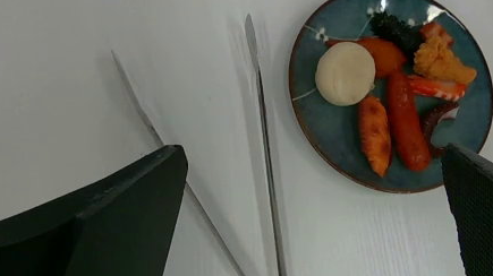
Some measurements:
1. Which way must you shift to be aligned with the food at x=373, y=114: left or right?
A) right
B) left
A) right
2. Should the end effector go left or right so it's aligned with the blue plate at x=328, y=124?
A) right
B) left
A) right
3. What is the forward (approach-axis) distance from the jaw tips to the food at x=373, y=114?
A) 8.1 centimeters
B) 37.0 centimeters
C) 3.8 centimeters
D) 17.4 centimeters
D) 17.4 centimeters
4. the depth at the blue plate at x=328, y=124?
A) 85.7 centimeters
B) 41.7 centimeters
B) 41.7 centimeters
